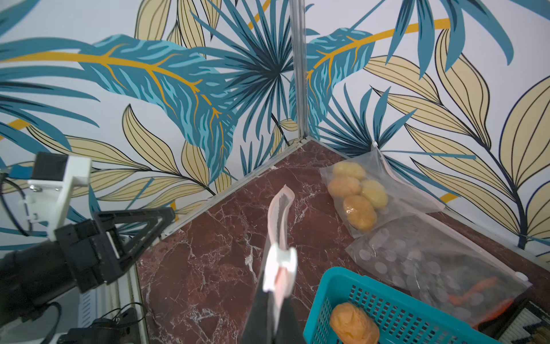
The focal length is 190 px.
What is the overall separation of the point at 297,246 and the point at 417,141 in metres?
0.406

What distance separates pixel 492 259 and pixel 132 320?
770 mm

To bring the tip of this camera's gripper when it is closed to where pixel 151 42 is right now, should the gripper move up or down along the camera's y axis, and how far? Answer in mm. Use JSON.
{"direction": "up", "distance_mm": 311}

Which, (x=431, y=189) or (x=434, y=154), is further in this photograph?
(x=431, y=189)

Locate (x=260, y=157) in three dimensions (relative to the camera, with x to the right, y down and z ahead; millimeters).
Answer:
(-39, -47, 792)

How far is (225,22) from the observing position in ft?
1.620

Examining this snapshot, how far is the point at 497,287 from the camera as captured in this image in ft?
1.164

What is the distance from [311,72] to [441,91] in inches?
14.95

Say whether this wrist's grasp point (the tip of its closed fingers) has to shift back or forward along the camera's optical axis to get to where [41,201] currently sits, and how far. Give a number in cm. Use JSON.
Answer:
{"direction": "forward", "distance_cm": 11.3}

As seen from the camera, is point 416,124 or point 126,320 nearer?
point 126,320

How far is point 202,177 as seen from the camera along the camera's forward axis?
66.6cm

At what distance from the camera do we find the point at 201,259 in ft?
1.698

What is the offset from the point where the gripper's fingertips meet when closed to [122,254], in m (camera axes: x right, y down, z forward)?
(-0.155, 0.032, 0.105)

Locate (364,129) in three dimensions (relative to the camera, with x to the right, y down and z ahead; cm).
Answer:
(30.2, -12.1, 61.9)

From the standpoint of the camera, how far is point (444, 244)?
1.446 feet

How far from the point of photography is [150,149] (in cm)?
52.3

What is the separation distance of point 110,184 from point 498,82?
86.9 cm

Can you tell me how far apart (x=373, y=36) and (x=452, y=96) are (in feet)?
0.723

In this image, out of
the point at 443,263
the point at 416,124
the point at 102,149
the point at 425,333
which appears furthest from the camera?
the point at 416,124

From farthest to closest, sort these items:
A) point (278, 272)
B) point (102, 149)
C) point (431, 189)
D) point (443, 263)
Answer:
point (431, 189) > point (102, 149) > point (443, 263) > point (278, 272)

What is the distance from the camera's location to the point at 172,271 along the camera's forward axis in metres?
0.507

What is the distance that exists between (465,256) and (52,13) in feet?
2.909

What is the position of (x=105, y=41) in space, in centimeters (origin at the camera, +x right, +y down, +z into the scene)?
(-32.5, -23.6, 38.0)

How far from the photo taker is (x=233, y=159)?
0.712m

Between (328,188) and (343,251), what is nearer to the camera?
(343,251)

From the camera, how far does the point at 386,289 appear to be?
1.032 ft

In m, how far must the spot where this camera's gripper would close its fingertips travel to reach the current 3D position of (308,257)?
0.420
